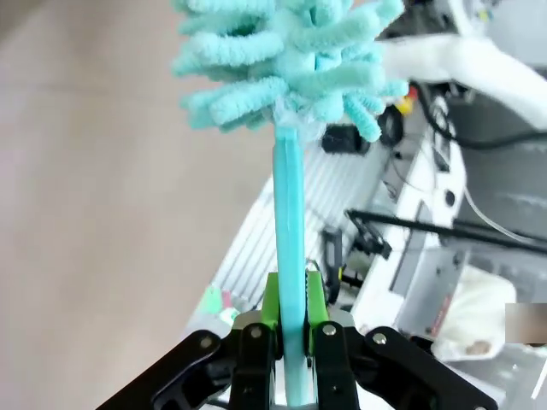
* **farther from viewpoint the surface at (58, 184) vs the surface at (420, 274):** the surface at (420, 274)
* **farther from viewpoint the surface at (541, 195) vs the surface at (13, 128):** the surface at (541, 195)
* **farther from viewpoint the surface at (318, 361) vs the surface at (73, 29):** the surface at (73, 29)
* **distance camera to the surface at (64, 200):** 29.5 cm
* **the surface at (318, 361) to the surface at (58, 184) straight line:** 33.4 cm
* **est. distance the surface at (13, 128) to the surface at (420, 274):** 121.0 cm
